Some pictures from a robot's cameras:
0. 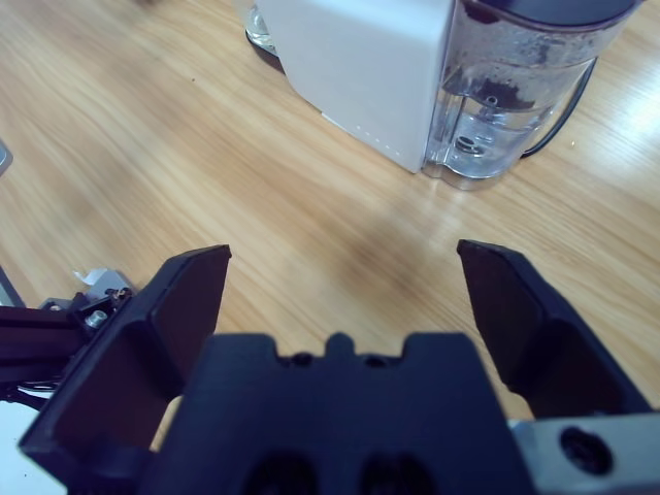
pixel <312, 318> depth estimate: 11.2 inches
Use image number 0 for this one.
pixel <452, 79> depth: 7.3 inches
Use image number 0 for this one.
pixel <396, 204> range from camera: 11.7 inches
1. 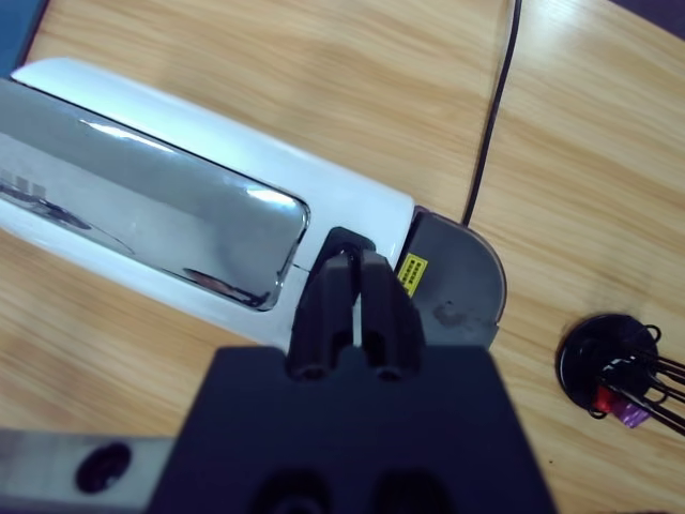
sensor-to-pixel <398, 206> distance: 5.5 inches
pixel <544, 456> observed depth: 14.2 inches
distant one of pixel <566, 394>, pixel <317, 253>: pixel <566, 394>
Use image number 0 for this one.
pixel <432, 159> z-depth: 10.7 inches
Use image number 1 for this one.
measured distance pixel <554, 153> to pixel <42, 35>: 22.9 inches
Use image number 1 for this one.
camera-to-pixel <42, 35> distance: 13.2 inches
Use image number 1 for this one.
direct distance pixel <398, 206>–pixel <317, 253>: 1.7 inches
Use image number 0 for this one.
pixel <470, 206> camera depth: 11.2 inches
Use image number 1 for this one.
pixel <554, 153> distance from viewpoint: 13.1 inches
